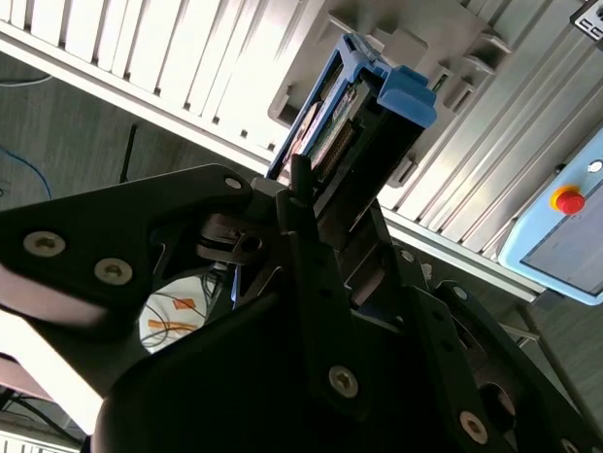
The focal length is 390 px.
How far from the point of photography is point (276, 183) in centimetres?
13.3

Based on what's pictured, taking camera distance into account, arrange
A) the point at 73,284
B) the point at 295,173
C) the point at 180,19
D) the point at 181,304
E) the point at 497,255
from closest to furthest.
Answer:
the point at 73,284, the point at 295,173, the point at 180,19, the point at 497,255, the point at 181,304

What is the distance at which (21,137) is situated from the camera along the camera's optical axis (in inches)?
55.04

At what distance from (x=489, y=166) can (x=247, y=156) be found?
33.0cm

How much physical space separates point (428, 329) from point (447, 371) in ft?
0.04

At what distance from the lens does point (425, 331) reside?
0.09 meters

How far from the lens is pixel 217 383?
6.5 cm

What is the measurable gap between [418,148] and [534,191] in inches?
7.34

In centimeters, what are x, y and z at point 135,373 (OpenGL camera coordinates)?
(-2.7, -2.4, -6.1)

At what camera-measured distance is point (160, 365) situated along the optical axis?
0.207ft

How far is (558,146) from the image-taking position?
0.50 m

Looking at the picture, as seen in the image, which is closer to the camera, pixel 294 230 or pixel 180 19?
pixel 294 230

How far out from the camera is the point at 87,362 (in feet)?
0.22

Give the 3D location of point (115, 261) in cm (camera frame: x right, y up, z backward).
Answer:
(-3.6, -0.7, -7.3)

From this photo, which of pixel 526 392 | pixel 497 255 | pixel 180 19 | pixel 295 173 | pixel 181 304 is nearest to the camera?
pixel 526 392

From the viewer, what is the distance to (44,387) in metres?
0.07

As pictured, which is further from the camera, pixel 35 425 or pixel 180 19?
pixel 35 425

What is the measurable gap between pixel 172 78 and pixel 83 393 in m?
0.48

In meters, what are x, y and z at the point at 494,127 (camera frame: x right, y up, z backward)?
(0.248, 0.127, -0.490)

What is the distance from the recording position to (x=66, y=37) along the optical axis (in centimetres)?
45.5

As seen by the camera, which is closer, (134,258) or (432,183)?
(134,258)

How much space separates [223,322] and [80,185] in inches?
65.26

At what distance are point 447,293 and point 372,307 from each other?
24 mm
